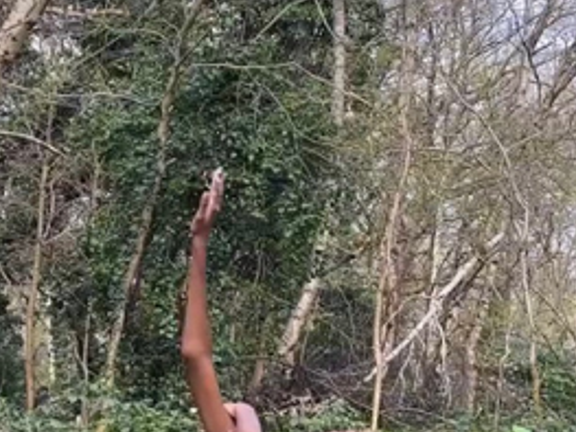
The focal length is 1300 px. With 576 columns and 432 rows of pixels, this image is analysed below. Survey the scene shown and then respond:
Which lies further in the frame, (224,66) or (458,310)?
(458,310)

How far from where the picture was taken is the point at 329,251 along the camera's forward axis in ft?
52.9

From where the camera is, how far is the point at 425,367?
60.7 feet

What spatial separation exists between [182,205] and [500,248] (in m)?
4.79

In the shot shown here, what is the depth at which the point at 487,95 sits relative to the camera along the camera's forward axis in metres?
16.1

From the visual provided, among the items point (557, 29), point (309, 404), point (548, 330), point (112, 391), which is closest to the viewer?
point (112, 391)

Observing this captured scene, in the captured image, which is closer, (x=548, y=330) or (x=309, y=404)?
(x=309, y=404)

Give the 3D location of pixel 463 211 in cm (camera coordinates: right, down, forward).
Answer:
(227, -5, 1696)

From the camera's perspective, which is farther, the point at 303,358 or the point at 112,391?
the point at 303,358

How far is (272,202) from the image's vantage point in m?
15.3

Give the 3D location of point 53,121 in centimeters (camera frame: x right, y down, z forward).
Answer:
(-290, -116, 1601)

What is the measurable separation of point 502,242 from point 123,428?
31.3 feet

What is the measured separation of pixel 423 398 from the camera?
17757 mm

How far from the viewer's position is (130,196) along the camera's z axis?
48.9 feet

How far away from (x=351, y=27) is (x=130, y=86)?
12.0ft

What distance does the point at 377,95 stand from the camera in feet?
52.4

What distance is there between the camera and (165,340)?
15.3m

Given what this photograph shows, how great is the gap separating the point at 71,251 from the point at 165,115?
2754 millimetres

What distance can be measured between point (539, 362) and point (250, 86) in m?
7.57

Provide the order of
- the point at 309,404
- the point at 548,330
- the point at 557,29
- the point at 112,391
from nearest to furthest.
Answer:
the point at 112,391 → the point at 309,404 → the point at 557,29 → the point at 548,330

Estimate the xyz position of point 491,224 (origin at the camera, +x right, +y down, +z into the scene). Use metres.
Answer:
(2.73, 0.12, 17.57)

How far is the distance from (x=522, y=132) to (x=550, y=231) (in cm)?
366

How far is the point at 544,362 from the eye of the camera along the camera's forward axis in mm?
20123
